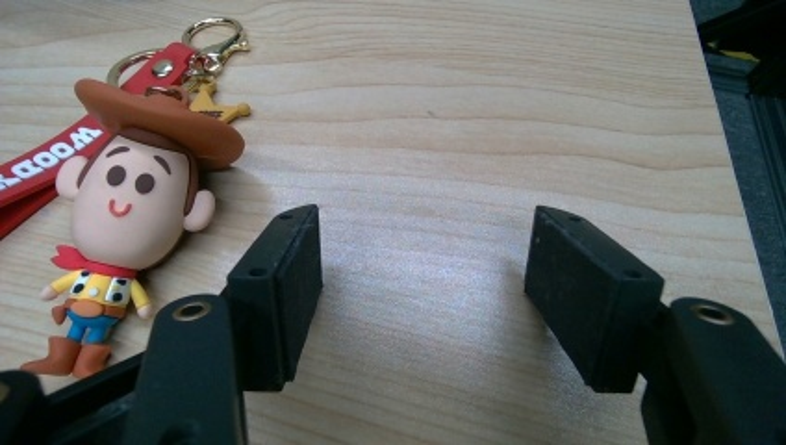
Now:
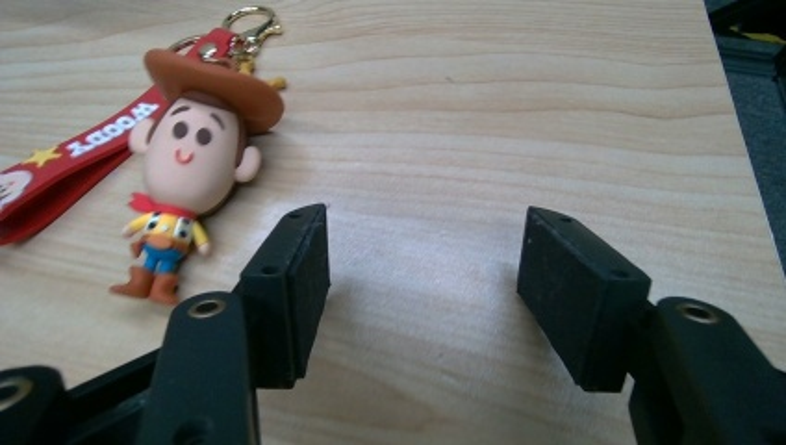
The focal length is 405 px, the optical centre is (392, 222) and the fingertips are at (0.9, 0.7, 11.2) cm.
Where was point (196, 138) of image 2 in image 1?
[135, 186]
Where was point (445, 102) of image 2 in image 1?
[426, 140]
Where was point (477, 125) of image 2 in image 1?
[460, 168]
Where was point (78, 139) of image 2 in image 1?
[3, 170]
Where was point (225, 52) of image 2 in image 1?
[182, 72]
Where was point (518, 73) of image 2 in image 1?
[505, 109]
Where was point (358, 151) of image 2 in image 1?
[329, 194]
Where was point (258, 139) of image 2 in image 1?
[215, 176]
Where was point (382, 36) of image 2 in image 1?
[360, 59]
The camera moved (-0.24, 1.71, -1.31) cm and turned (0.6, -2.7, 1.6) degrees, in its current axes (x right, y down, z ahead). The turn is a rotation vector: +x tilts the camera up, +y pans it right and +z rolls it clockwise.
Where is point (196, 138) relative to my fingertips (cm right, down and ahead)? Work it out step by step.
Match in image 1: (135, 186)
Lens distortion: small
With the camera's turn undone = (135, 186) rotated by (-0.6, 2.7, -1.6) degrees = (160, 198)
Disparity in y = 198 - 138 = 60 px
Pixels from centre = 198 - 222 = -24 px
Depth = (focal length * move down - pixels from centre * move ahead) / disparity = (405 * 1.71 - (-24) * (-1.31)) / 60 = (692.55 - 31.44) / 60 = 661.11 / 60 = 11.0 cm
Right of the camera = (x - centre x) * depth / focal length = (196 - 392) * 11.0 / 405 = -5.3 cm
Down from the camera = (y - centre y) * depth / focal length = (138 - 222) * 11.0 / 405 = -2.3 cm
From the fingertips = (right, down, depth) - fingertips = (-5.3, -2.3, 11.0) - (0.9, 0.7, 11.2) = (-6.2, -3.0, -0.2) cm
Is that point where the fingertips would close? no
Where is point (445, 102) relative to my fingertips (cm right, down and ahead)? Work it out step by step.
Match in image 1: (426, 140)
Lens distortion: small
With the camera's turn undone = (426, 140) rotated by (-0.6, 2.7, -1.6) degrees = (443, 143)
Disparity in y = 143 - 102 = 41 px
Pixels from centre = 143 - 222 = -79 px
Depth = (focal length * move down - pixels from centre * move ahead) / disparity = (405 * 1.71 - (-79) * (-1.31)) / 41 = (692.55 - 103.49) / 41 = 589.06 / 41 = 14.4 cm
Right of the camera = (x - centre x) * depth / focal length = (445 - 392) * 14.4 / 405 = 1.9 cm
Down from the camera = (y - centre y) * depth / focal length = (102 - 222) * 14.4 / 405 = -4.3 cm
From the fingertips = (right, down, depth) - fingertips = (1.9, -4.3, 14.4) - (0.9, 0.7, 11.2) = (1.0, -5.0, 3.2) cm
Is that point where the fingertips would close? no
